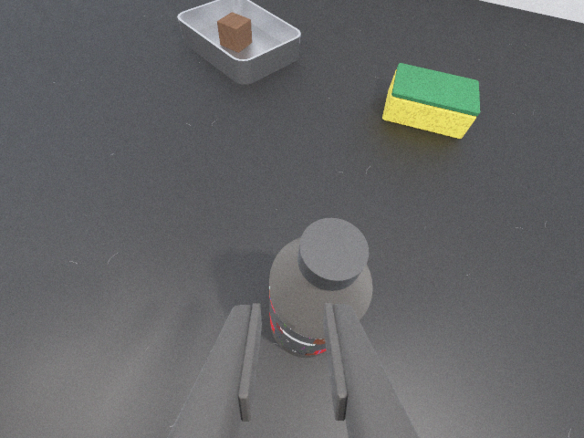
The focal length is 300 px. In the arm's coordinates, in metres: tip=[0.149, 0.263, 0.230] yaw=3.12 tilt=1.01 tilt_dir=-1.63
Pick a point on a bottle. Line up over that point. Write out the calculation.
Bottle: at (319, 283)
Where the gripper would land if lowered vertically: (279, 367)
Error right in the image: about 0.014 m
Error up in the image: about 0.021 m
Image right, in the arm's axes = (cos(yaw), sin(yaw)) = (cos(3.12), sin(3.12)) = (-1.000, 0.022)
Image up, in the arm's axes = (-sin(yaw), cos(yaw)) = (-0.022, -1.000)
Move = error right * image right + error up * image up = 0.014 * (-1.000, 0.022) + 0.021 * (-0.022, -1.000) = (-0.014, -0.021) m
Target = tip + move = (0.149, 0.263) + (-0.014, -0.021) = (0.135, 0.242) m
Length of the move = sqrt((-0.014)^2 + (-0.021)^2) = 0.025 m
Already lined up (within 0.02 m)? 0.025 >= 0.02, so no
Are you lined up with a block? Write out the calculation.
Block: at (234, 32)
Where the gripper would land if lowered vertically: (279, 367)
Error right in the image: about -0.068 m
Error up in the image: about 0.401 m
Image right, in the arm's axes = (cos(yaw), sin(yaw)) = (cos(3.12), sin(3.12)) = (-1.000, 0.022)
Image up, in the arm's axes = (-sin(yaw), cos(yaw)) = (-0.022, -1.000)
Move = error right * image right + error up * image up = -0.068 * (-1.000, 0.022) + 0.401 * (-0.022, -1.000) = (0.059, -0.402) m
Target = tip + move = (0.149, 0.263) + (0.059, -0.402) = (0.208, -0.139) m
Length of the move = sqrt(0.059^2 + (-0.402)^2) = 0.406 m
Lined up (within 0.02 m)? 0.406 >= 0.02, so no
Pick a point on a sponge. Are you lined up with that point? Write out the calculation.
Sponge: at (432, 100)
Where the gripper would land if lowered vertically: (279, 367)
Error right in the image: about 0.163 m
Error up in the image: about 0.264 m
Image right, in the arm's axes = (cos(yaw), sin(yaw)) = (cos(3.12), sin(3.12)) = (-1.000, 0.022)
Image up, in the arm's axes = (-sin(yaw), cos(yaw)) = (-0.022, -1.000)
Move = error right * image right + error up * image up = 0.163 * (-1.000, 0.022) + 0.264 * (-0.022, -1.000) = (-0.169, -0.260) m
Target = tip + move = (0.149, 0.263) + (-0.169, -0.260) = (-0.020, 0.003) m
Length of the move = sqrt((-0.169)^2 + (-0.260)^2) = 0.310 m
Lined up (within 0.02 m)? 0.310 >= 0.02, so no
